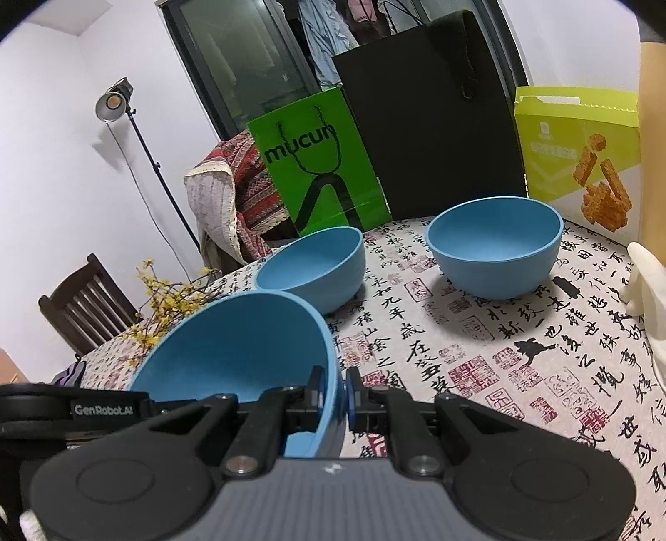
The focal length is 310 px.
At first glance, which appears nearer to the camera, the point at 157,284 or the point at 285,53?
the point at 157,284

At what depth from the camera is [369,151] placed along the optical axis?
503mm

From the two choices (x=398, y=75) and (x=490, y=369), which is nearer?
(x=490, y=369)

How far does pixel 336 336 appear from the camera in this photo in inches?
14.33

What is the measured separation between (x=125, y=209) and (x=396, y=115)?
1678 mm

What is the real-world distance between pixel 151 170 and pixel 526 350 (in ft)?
6.38

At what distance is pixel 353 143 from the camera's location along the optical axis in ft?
1.63

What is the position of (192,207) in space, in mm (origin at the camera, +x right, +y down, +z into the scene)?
(-548, -363, 1073)

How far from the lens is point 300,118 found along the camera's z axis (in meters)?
0.46

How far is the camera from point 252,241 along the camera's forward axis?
37.19 inches

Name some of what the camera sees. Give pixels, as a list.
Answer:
- white figurine [645,283]

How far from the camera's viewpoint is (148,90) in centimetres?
130.1

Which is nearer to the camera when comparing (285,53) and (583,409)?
(583,409)

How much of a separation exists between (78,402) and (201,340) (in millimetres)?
95

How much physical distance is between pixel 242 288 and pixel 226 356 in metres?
0.42

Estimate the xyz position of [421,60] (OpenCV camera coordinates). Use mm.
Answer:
(135, -372, 357)

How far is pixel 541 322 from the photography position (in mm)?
251

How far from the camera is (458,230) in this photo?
35.4cm
